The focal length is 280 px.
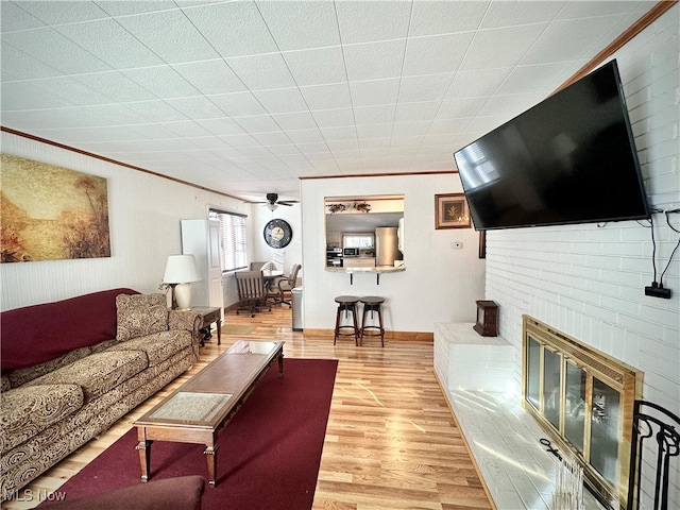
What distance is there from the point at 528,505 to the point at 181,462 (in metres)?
2.12

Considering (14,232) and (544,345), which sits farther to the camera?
(14,232)

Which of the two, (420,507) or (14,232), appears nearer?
(420,507)

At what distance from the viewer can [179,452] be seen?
6.71 feet

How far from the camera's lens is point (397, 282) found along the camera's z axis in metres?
4.34

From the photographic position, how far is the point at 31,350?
221 centimetres

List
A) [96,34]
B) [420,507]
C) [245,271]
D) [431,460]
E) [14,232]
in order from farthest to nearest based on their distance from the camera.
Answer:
[245,271]
[14,232]
[431,460]
[420,507]
[96,34]

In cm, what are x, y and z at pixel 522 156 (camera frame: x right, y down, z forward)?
(108, -58, 167)

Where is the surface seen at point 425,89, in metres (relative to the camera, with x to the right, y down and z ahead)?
(0.58, -1.11, 1.90)

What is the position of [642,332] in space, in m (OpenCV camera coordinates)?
(1.34, 0.34, 1.25)

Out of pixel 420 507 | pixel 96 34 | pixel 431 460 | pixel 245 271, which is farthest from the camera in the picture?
pixel 245 271

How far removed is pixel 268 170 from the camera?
3986 mm

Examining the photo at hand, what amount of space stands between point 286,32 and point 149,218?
3.61 m

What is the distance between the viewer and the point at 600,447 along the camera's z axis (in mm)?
1507

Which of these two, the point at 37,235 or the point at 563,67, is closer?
the point at 563,67

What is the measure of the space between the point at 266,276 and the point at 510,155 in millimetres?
5337

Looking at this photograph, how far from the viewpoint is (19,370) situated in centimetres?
214

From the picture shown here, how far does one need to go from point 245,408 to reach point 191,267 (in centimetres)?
212

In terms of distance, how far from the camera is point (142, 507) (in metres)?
1.03

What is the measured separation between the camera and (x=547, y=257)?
197 cm

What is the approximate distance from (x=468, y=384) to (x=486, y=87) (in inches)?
94.4

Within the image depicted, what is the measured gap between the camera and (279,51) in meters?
1.49

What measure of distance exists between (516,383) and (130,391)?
3.33 m
